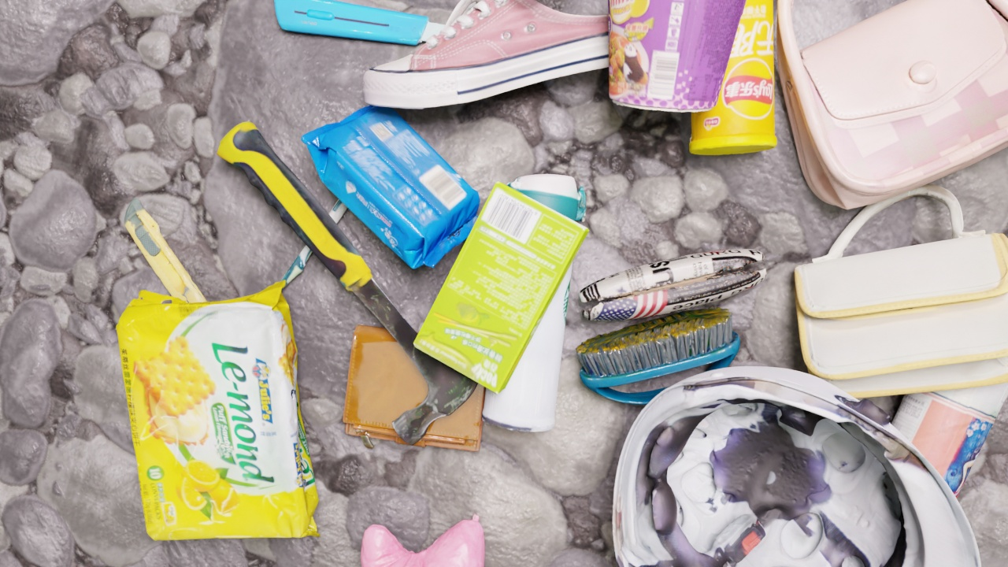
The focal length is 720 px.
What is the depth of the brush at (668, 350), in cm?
64.4
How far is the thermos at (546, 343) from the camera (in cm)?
64.5
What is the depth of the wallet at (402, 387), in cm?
67.6
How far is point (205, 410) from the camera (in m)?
0.640
